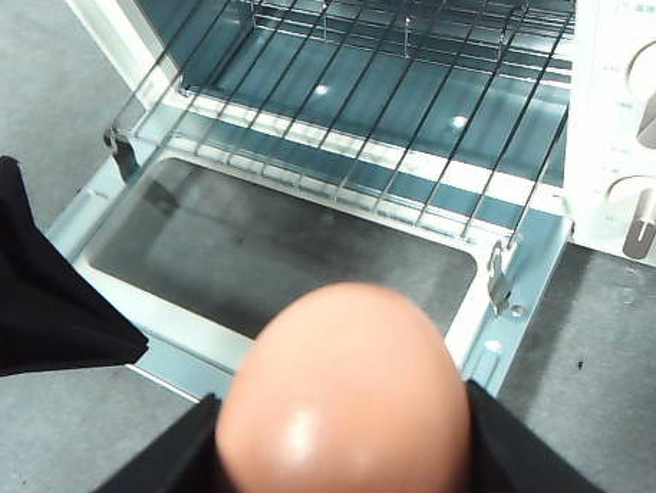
- what is distance of the reddish-brown egg located at 340,449 to the camera
Report lengths in centimeters.
- approx. 9.2 cm
- How far does the surface at 23,308 lie from the point of view of this shot? Report lengths in centimeters.
- approx. 23.0 cm
- How far is the reddish-brown egg located at 340,449 located from the surface at 48,393? Report lengths in centimeters.
- approx. 35.5 cm
- Tell me how far into the scene the surface at 602,243 sits, measured from the camera. Report lengths in centimeters.
- approx. 31.9 cm
- Camera-to-surface at 517,132 range? Report lengths in centimeters.
- approx. 39.3 cm
- I'd like the distance from the camera to the surface at 467,466. Report lengths in centimeters.
- approx. 9.9 cm
